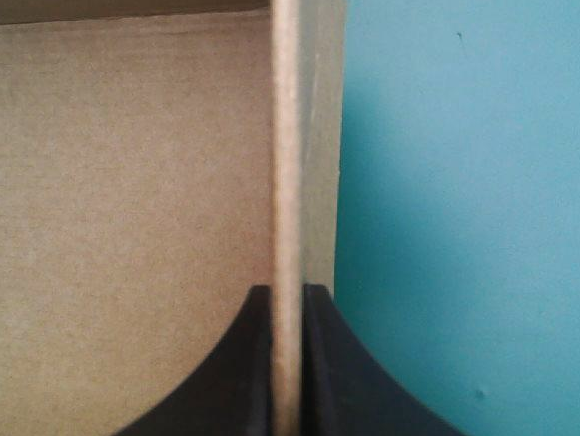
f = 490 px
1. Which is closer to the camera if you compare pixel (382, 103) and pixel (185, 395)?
I'd say pixel (185, 395).
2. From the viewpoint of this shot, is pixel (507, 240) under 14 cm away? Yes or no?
No
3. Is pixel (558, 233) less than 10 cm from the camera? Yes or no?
No
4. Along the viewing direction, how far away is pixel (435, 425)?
Its depth is about 6.8 cm.
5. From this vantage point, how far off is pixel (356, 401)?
7.4 cm, roughly.
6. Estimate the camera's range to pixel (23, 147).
That's 21.4 cm.
